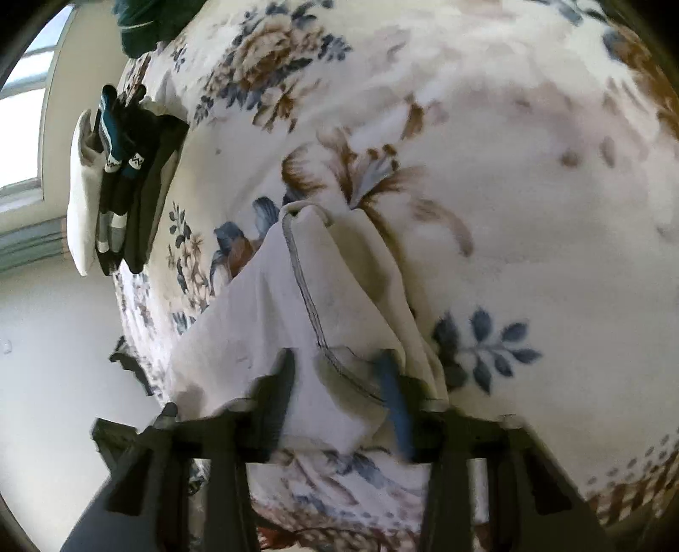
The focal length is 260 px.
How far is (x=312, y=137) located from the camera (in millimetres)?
196

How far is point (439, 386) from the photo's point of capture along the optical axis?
0.161 meters

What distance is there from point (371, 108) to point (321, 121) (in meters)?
0.045

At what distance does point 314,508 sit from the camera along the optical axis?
0.312 meters

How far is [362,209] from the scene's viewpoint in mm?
181

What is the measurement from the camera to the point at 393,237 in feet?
0.563

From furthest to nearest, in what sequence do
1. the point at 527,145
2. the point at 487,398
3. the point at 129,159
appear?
the point at 129,159 → the point at 487,398 → the point at 527,145

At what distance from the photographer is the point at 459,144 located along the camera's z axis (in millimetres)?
134

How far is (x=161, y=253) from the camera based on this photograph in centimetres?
39.7

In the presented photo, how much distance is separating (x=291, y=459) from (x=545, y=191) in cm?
40.2

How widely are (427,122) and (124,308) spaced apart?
38.44 inches

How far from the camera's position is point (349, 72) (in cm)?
16.6

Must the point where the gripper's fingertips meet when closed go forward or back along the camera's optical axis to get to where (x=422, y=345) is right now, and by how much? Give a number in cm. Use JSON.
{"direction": "forward", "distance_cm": 2.8}

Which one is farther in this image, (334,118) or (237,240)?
(237,240)

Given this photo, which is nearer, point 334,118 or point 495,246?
point 495,246

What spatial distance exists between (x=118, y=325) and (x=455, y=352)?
198.8 cm

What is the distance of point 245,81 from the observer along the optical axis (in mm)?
224

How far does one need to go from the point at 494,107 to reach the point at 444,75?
43 millimetres

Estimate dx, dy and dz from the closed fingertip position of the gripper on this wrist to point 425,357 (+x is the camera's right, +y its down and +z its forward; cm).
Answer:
(5.4, 1.1, 2.5)

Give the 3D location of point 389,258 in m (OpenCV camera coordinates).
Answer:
(0.033, -0.015, 0.167)

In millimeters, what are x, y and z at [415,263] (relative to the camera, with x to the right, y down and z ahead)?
(51, -13, 166)

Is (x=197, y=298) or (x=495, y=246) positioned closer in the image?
(x=495, y=246)

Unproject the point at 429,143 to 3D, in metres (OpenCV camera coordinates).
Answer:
(0.059, -0.089, 0.145)

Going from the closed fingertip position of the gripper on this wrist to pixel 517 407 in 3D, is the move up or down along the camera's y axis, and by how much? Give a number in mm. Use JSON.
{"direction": "down", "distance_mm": 51}

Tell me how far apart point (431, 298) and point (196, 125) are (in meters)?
0.369

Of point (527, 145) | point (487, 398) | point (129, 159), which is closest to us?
point (527, 145)

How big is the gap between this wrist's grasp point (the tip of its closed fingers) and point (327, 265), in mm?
54
